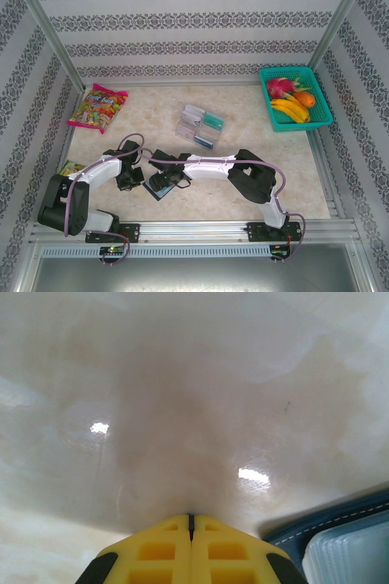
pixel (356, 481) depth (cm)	8.6
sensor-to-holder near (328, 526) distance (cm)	8.9
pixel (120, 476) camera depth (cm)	8.2
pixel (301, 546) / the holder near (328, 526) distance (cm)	1.3
